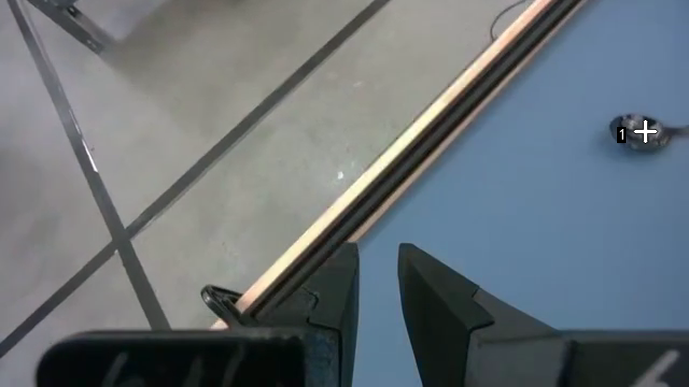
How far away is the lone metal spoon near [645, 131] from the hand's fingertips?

approximately 33.3 centimeters

